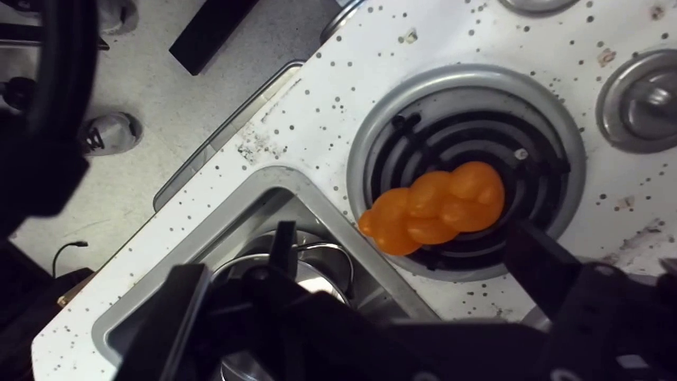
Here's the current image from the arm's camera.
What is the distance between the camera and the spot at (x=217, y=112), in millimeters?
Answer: about 895mm
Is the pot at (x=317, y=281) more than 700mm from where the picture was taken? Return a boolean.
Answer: false
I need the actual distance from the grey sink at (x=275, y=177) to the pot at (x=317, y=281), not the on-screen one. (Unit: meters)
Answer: about 0.084m
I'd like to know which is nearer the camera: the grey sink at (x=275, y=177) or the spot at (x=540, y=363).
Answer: the spot at (x=540, y=363)
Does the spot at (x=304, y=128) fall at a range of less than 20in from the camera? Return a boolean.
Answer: true
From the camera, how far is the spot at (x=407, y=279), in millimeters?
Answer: about 277mm
